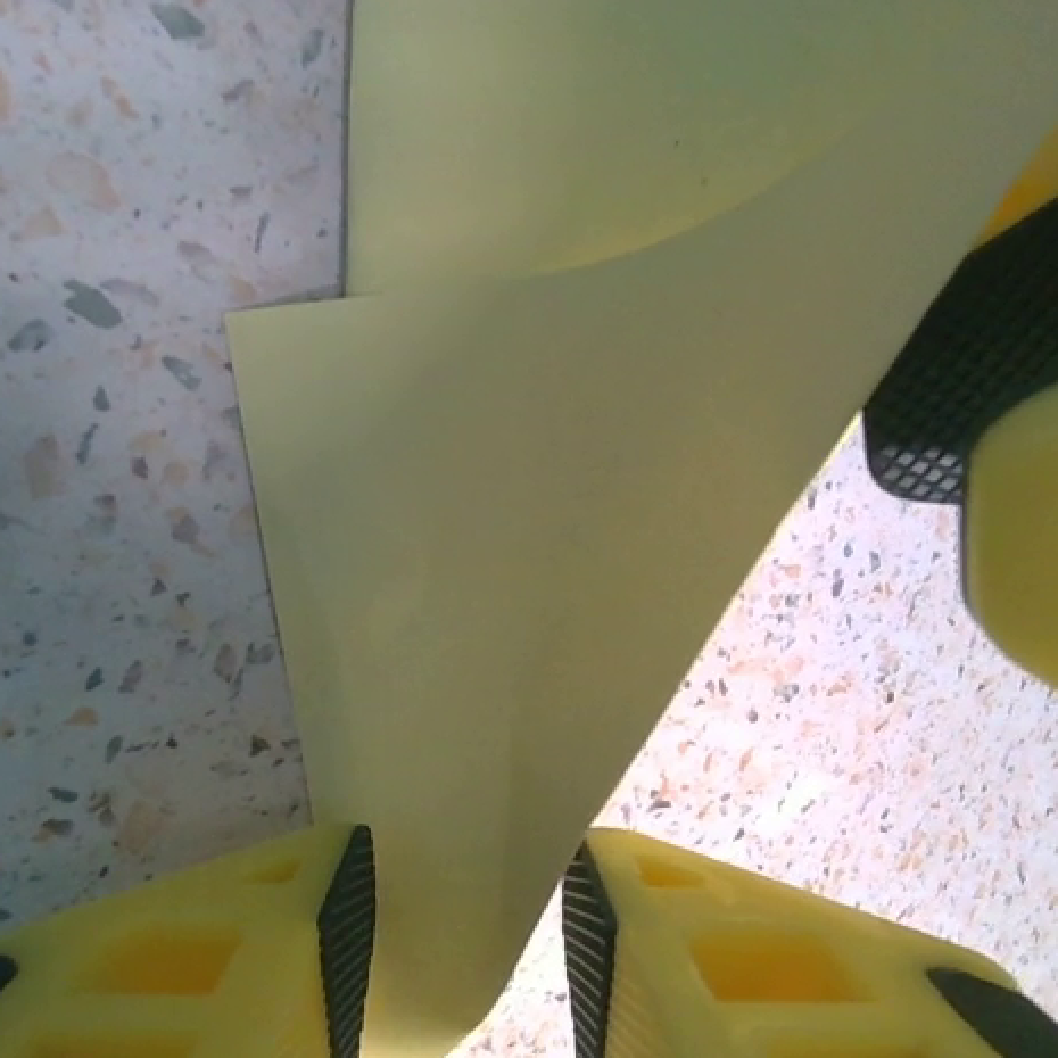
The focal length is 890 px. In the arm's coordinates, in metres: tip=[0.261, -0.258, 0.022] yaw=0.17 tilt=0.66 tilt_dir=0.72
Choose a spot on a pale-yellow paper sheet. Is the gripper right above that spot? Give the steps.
Pale-yellow paper sheet: pixel (526, 567)
Spot straight below the gripper: (455, 857)
Offset right in the image: about 0.006 m
Offset up in the image: about 0.033 m
Image right, in the arm's axes = (cos(yaw), sin(yaw)) = (cos(0.17), sin(0.17)) = (0.986, 0.169)
Image up, in the arm's axes = (-sin(yaw), cos(yaw)) = (-0.169, 0.986)
Move = offset right * image right + offset up * image up = 0.006 * (0.986, 0.169) + 0.033 * (-0.169, 0.986) = (0.000, 0.034) m
Target = tip + move = (0.261, -0.258) + (0.000, 0.034) = (0.261, -0.224) m
Length of the move = sqrt(0.000^2 + 0.034^2) = 0.034 m
Lined up (within 0.02 m)? 0.034 >= 0.02, so no
